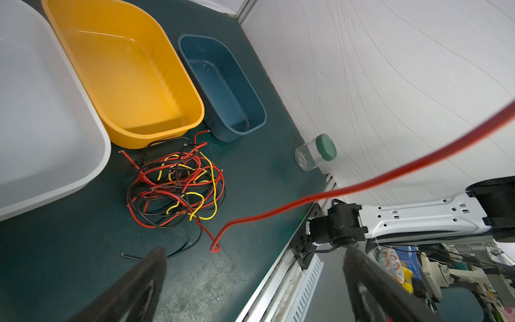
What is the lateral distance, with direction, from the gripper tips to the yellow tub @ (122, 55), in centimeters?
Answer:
left: 24.8 centimeters
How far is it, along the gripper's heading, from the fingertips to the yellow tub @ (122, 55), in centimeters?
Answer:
approx. 33.0 centimeters
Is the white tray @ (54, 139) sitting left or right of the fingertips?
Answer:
left
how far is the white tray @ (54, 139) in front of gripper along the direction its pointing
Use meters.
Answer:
approx. 0.164 meters
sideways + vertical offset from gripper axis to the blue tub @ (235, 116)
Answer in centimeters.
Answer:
left: 4.6 centimeters, down: 4.4 centimeters
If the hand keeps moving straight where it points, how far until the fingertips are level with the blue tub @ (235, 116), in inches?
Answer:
approx. 16.5 inches
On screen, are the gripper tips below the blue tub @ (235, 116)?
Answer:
yes
